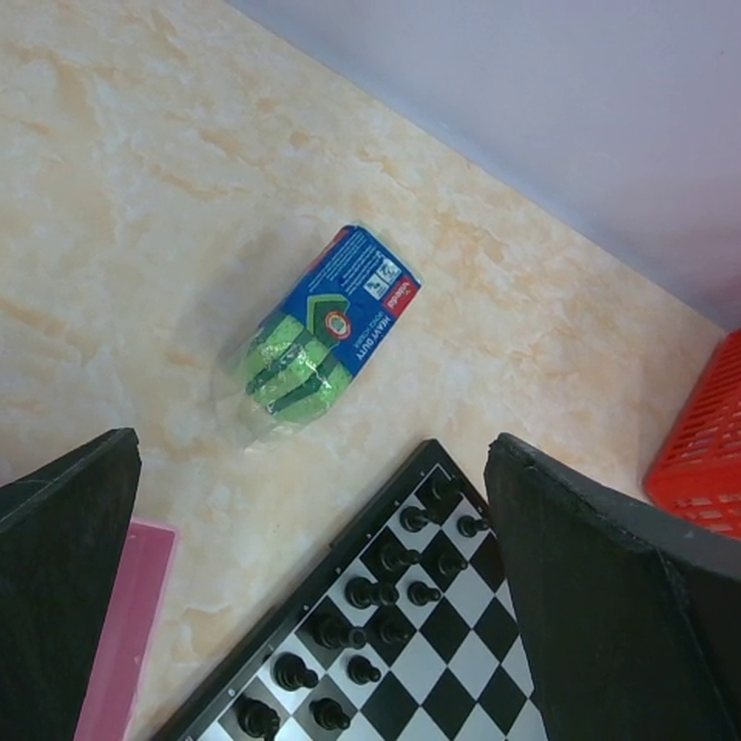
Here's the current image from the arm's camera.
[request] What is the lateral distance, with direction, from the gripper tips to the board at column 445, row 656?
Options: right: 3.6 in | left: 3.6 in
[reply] right: 3.6 in
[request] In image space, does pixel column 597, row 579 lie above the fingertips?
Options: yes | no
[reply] no
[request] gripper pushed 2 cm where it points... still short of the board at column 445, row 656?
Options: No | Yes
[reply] Yes
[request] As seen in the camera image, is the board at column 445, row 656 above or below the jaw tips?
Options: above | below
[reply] below
